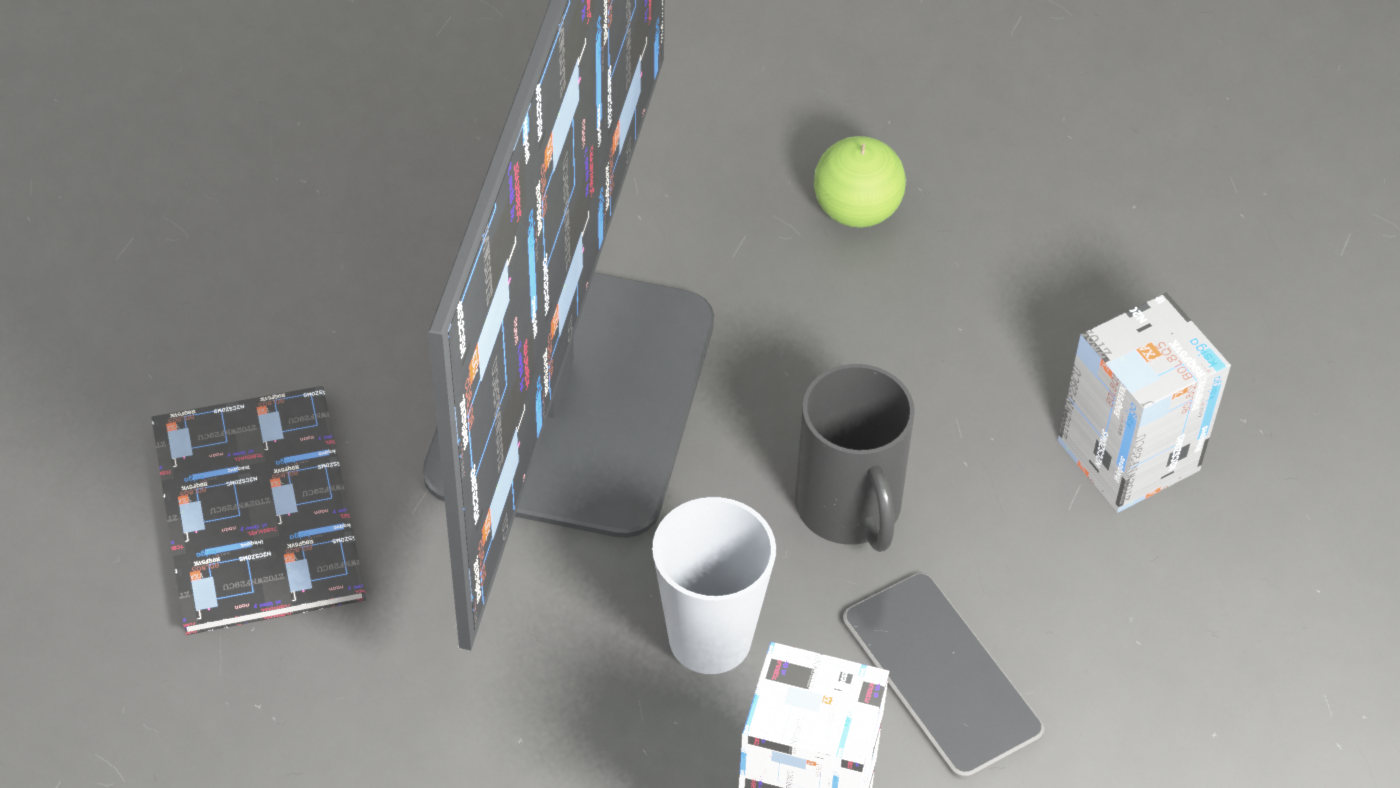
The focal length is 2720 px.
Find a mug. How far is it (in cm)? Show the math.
Pixel: (848, 478)
Edges: (839, 543), (864, 364)
Apparent span = √((864 − 839)² + (543 − 364)²) = 181 px
Actual span ≈ 12.7 cm
Distance from the camera = focal length × actual span ÷ apparent span = 2720 × 12.7 ÷ 181 = 190.9 cm
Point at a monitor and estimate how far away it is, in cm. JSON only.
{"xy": [535, 306], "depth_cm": 172.1}
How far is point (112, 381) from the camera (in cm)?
195.5
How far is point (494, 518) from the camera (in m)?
1.723
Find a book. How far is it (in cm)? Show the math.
Pixel: (256, 510)
Edges: (168, 525), (344, 491)
Apparent span = √((344 − 168)² + (525 − 491)²) = 179 px
Actual span ≈ 12.2 cm
Distance from the camera = focal length × actual span ÷ apparent span = 2720 × 12.2 ÷ 179 = 185.4 cm
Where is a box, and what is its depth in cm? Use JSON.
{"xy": [1142, 401], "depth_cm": 180.7}
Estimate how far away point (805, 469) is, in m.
1.847
